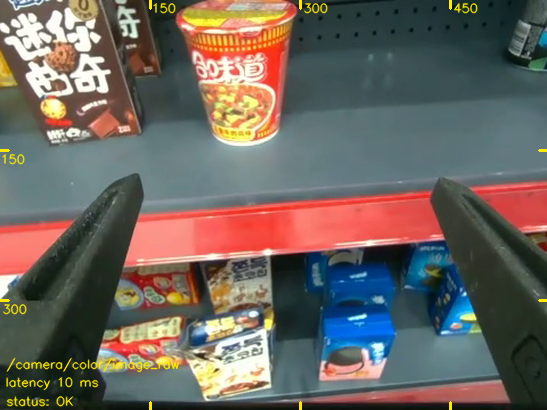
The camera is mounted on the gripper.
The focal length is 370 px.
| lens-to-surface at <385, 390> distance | 542 millimeters |
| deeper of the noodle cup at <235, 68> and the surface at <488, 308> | the noodle cup at <235, 68> |
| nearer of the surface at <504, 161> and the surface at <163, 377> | the surface at <504, 161> |
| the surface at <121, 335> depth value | 503 millimeters |
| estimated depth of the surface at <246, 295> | 559 millimeters |
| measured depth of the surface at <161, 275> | 514 millimeters |
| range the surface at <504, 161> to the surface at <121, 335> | 487 millimeters |
